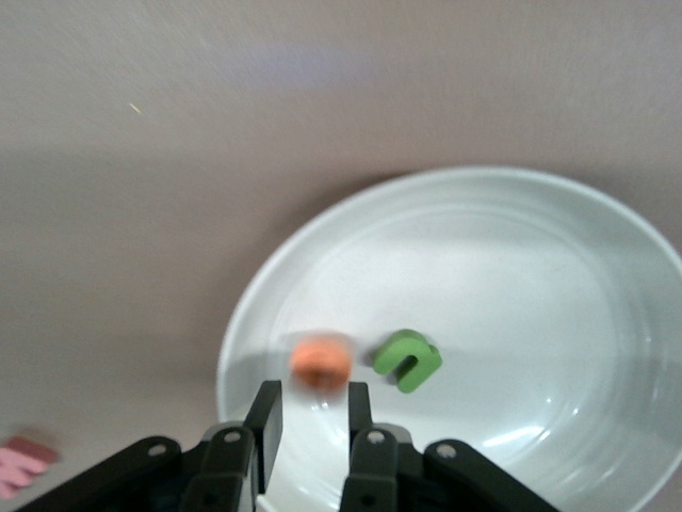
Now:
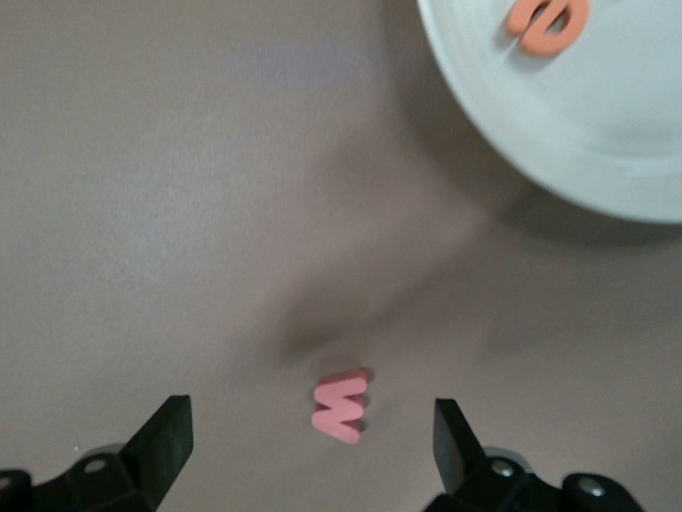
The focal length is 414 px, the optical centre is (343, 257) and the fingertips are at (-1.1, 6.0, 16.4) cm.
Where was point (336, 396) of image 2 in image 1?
[12, 463]
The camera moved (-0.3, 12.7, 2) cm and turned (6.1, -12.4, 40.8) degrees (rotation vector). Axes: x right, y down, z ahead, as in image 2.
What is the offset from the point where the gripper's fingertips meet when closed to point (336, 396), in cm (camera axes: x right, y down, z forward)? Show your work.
Match in image 1: (12, 463)
Lens distortion: small
With the camera's turn undone = (12, 463) rotated by (-6.1, 12.4, -40.8) degrees = (327, 633)
Disparity in y = 633 - 396 = 237 px
Pixels from centre = 633 - 257 = 376 px
Depth = (focal length * move down - pixels from centre * move ahead) / disparity = (414 * 12.7 - 376 * 2) / 237 = (5257.8 - 752) / 237 = 4505.8 / 237 = 19.0 cm
Right of the camera = (x - centre x) * depth / focal length = (336 - 343) * 19.0 / 414 = -0.3 cm
Down from the camera = (y - centre y) * depth / focal length = (396 - 257) * 19.0 / 414 = 6.4 cm
Offset = (right, down, depth) - fingertips = (-0.3, 6.4, 19.0) - (-1.1, 6.0, 16.4) = (0.8, 0.4, 2.6) cm
Between the fingers? no
